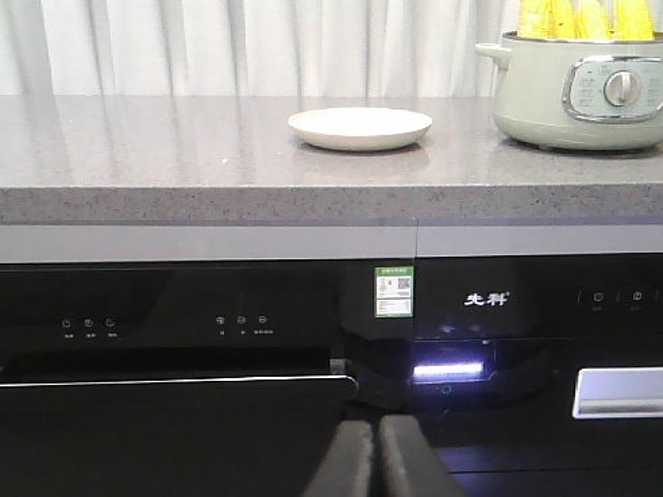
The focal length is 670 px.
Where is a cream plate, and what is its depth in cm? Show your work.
Pixel: (381, 135)
Opposite edges: (293, 128), (427, 128)
Size in pixels = 427 - 293 = 134 px
True size ≈ 17.2 cm
Depth = focal length * true size / size in pixels = 670 * 17.2 / 134 = 86.0 cm
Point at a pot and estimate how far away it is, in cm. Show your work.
Pixel: (592, 95)
Opposite edges: (594, 41), (594, 149)
Size in pixels = 149 - 41 = 108 px
True size ≈ 12.3 cm
Depth = focal length * true size / size in pixels = 670 * 12.3 / 108 = 76.3 cm
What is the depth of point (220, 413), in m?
0.831
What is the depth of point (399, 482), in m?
0.093
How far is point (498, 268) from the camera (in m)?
0.776
